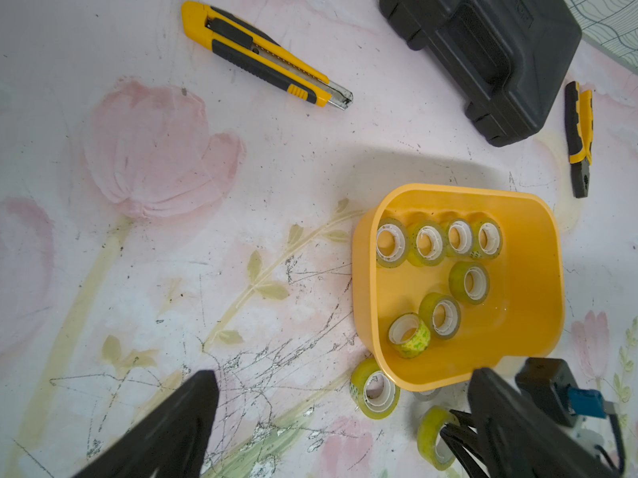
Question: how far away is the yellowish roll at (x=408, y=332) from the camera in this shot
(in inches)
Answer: 10.9 in.

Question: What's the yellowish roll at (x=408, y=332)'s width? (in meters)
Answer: 0.039 m.

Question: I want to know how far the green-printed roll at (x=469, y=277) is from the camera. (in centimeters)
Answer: 32.2 cm.

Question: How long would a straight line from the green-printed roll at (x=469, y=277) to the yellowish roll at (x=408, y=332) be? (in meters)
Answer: 0.106 m.

